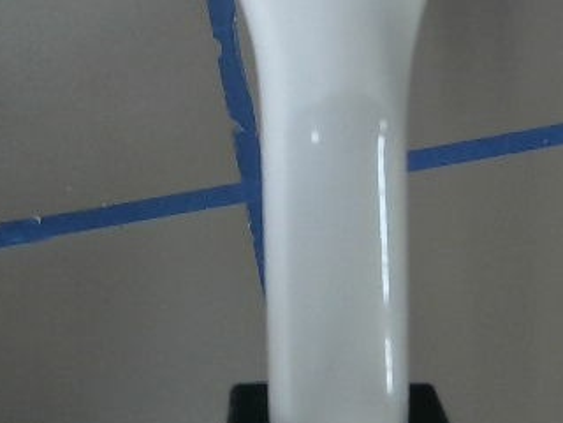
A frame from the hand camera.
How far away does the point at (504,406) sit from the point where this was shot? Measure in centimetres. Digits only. 40.8
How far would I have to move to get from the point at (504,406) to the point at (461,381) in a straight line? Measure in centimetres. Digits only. 3.0
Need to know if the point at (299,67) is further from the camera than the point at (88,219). No.
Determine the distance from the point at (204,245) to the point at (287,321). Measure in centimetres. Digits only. 21.6
